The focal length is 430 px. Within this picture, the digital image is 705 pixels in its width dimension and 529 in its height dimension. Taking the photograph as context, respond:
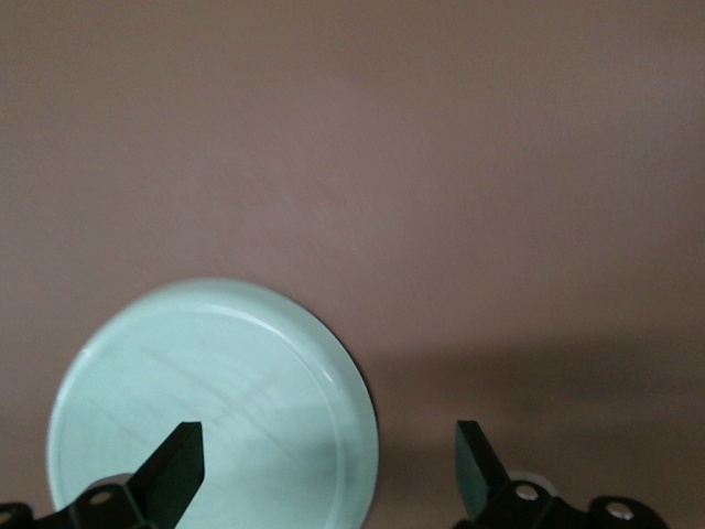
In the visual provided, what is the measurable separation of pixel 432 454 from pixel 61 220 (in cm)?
24.7

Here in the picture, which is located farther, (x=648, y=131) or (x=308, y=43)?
(x=308, y=43)

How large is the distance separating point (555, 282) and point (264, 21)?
20.8 centimetres

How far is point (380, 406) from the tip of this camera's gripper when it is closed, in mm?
65

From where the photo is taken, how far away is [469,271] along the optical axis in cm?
21.8

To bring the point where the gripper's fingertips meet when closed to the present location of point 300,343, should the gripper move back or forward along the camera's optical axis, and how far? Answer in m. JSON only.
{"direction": "forward", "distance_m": 0.048}

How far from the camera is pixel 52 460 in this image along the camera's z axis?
0.229 metres

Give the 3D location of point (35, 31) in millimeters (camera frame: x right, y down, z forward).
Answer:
(-187, -139, 249)

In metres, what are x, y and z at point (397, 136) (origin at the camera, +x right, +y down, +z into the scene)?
(0.021, -0.070, 0.223)

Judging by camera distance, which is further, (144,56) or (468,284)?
(144,56)

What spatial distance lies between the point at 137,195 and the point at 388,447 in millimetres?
197

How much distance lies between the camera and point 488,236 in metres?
0.217

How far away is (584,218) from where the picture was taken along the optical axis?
0.211m

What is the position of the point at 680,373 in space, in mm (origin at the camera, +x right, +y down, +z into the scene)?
(158, 51, 206)

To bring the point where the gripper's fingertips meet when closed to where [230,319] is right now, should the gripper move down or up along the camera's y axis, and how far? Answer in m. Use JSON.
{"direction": "up", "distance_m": 0.037}

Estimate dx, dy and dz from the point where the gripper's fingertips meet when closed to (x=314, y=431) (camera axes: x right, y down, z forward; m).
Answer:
(-0.010, 0.019, 0.049)

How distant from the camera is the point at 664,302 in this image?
0.207 meters

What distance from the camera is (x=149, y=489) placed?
11.5cm

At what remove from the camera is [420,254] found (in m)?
0.221

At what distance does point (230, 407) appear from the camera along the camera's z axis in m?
0.219

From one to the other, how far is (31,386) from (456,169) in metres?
0.270

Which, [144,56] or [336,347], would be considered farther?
[144,56]

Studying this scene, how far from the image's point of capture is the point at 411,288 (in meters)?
0.222

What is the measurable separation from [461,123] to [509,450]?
0.552 ft

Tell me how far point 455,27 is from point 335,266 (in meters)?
0.139
